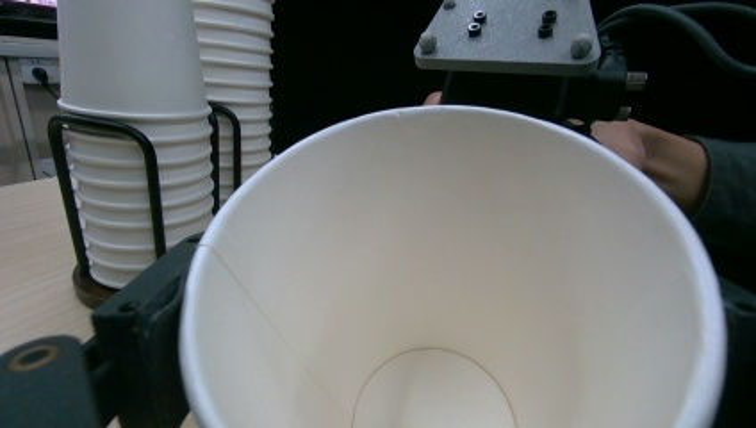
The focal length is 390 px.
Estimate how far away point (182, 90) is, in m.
0.243
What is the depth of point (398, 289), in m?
0.115
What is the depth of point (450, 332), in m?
0.117
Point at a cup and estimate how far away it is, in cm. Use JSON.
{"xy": [446, 295], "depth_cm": 11.2}
